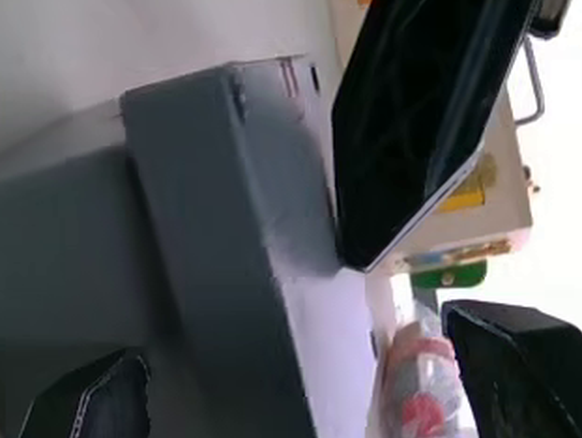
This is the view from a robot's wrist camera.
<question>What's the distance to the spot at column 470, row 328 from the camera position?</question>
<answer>That's 95 mm.</answer>
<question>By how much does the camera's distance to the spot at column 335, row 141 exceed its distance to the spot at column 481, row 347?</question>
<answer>Just about 54 mm.</answer>
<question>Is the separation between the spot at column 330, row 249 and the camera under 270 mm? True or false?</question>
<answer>True.</answer>
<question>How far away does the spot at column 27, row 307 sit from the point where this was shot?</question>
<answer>About 97 mm.</answer>
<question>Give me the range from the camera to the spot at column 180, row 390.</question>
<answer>Around 100 mm.</answer>
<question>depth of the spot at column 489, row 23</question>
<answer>Depth: 135 mm.</answer>
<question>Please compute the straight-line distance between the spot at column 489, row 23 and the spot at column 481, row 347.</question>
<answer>approx 67 mm</answer>
